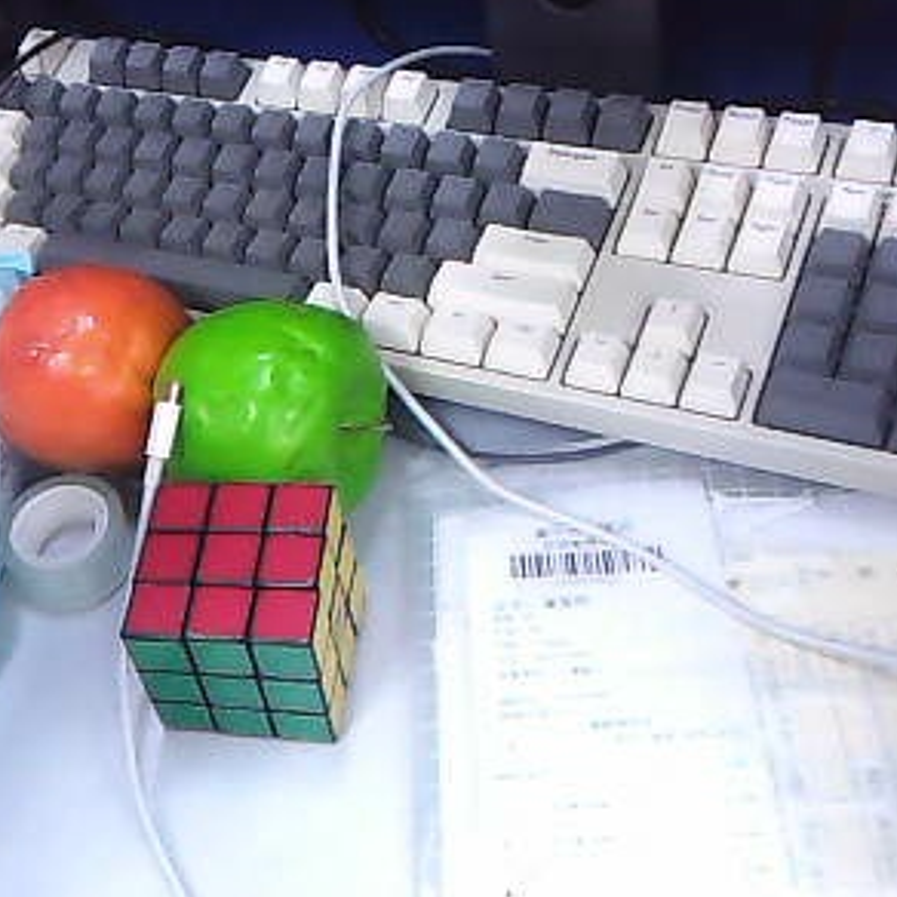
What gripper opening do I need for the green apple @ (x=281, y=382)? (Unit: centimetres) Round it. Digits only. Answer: 8
